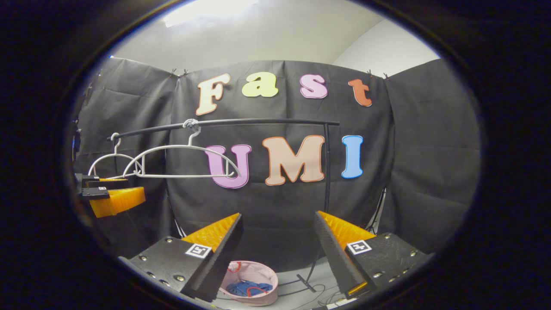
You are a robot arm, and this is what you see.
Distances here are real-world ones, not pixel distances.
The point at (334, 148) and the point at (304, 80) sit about 0.562 m from each other.
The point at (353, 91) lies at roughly 0.775 m from the camera.
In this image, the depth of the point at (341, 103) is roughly 0.771 m.
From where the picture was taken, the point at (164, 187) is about 0.704 m away.
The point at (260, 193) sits 0.778 m from the camera.
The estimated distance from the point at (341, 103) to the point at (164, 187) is 1.375 m.
